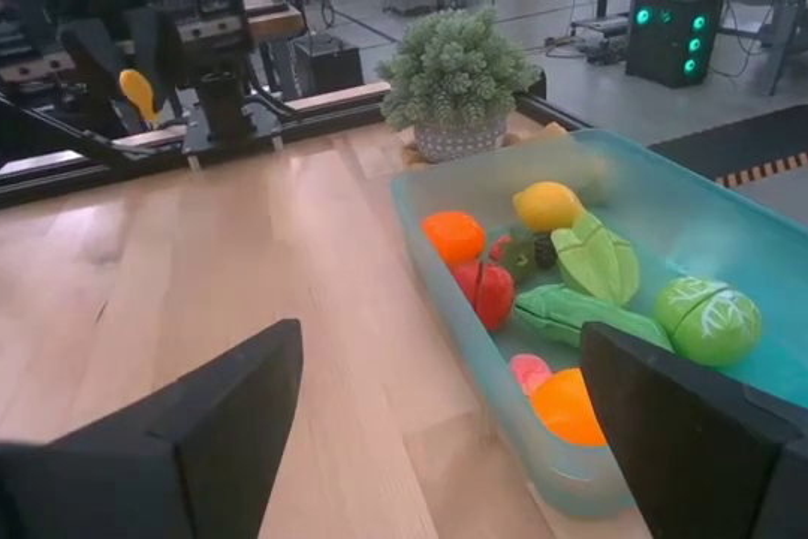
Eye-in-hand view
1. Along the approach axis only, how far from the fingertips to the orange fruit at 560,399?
0.087 m
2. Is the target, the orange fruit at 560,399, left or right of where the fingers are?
right
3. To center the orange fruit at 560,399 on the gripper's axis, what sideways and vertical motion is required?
0.061 m to the right, 0.077 m down
